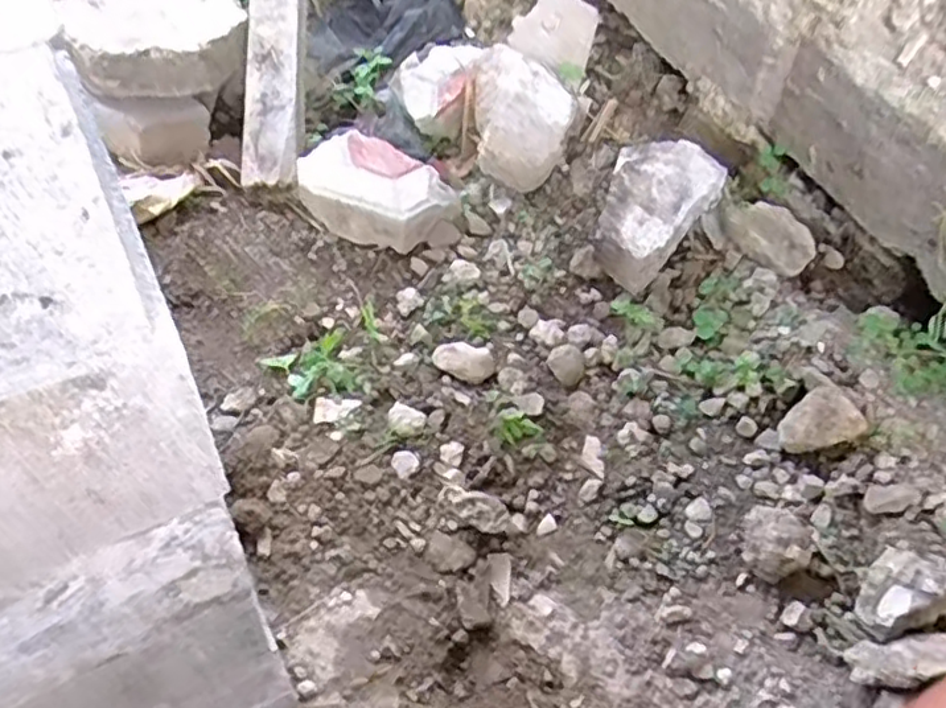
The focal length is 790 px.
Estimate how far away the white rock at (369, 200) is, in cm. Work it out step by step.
Opposite edges: (298, 159), (457, 239)
True span ≈ 19.3 cm
Apparent span = √((457 - 298)² + (239 - 159)²) = 178 px
Distance = focal length · true span / apparent span = 790 · 19.3 / 178 = 85.7 cm
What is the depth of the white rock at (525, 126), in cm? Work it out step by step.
Opposite edges: (520, 52), (520, 193)
True span ≈ 15.9 cm
Apparent span = 193 - 52 = 141 px
Distance = focal length · true span / apparent span = 790 · 15.9 / 141 = 89.1 cm
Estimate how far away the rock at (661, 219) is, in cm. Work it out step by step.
Opposite edges: (698, 144), (599, 264)
True span ≈ 16.0 cm
Apparent span = √((698 - 599)² + (264 - 144)²) = 156 px
Distance = focal length · true span / apparent span = 790 · 16.0 / 156 = 81.0 cm
